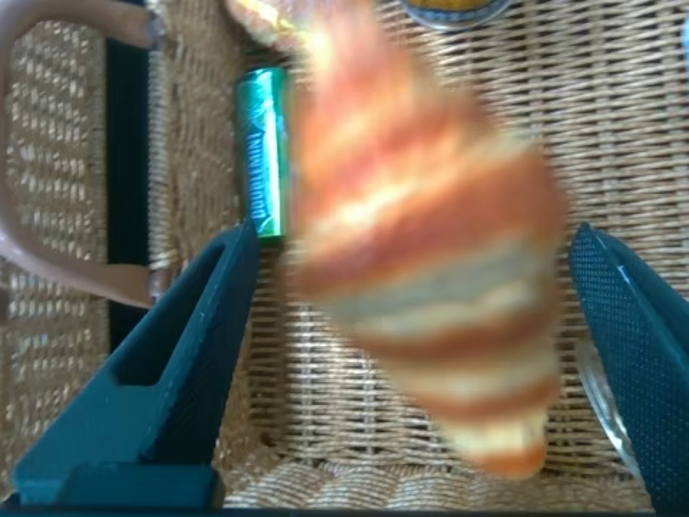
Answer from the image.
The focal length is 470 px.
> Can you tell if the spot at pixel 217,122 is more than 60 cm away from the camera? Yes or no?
no
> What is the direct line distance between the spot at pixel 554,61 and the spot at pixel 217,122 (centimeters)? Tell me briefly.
I'd say 16.4 cm.
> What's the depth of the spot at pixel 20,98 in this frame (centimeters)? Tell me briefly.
It's roughly 24.5 cm from the lens.
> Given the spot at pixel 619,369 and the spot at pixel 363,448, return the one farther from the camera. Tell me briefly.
The spot at pixel 363,448, it's more distant.
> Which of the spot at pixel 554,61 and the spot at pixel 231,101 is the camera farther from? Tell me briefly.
The spot at pixel 231,101 is more distant.
